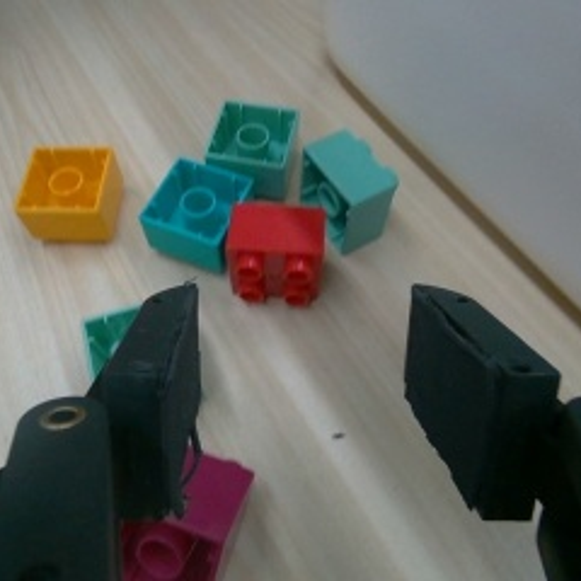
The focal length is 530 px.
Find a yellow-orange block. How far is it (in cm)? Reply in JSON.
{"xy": [71, 192], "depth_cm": 19.6}
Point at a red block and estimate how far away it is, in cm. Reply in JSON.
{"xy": [274, 236], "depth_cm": 17.1}
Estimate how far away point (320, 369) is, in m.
0.18
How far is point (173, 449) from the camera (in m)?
0.08
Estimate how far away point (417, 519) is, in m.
0.16
